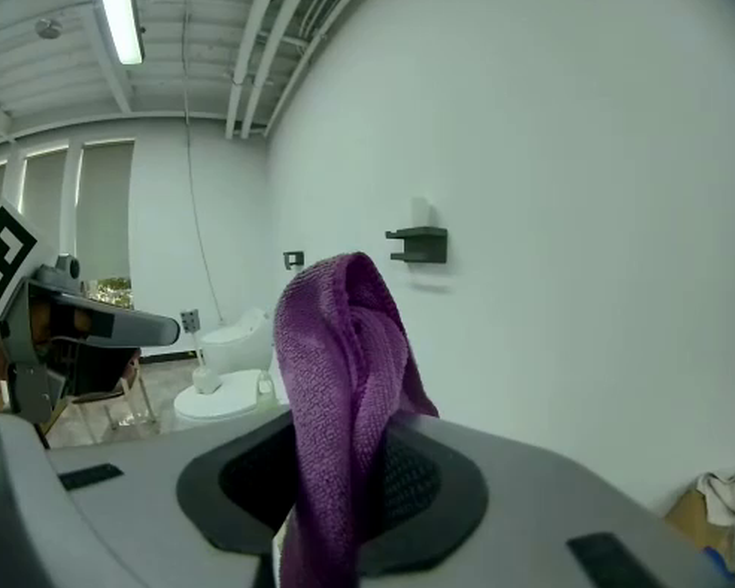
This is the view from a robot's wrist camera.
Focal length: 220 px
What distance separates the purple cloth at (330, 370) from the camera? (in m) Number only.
0.081
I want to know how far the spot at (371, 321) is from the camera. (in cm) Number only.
9.1
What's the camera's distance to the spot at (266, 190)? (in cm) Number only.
207.7
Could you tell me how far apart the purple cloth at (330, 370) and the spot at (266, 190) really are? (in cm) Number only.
250.0
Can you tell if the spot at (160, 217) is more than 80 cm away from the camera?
Yes.
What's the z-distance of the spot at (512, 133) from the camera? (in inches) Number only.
15.5
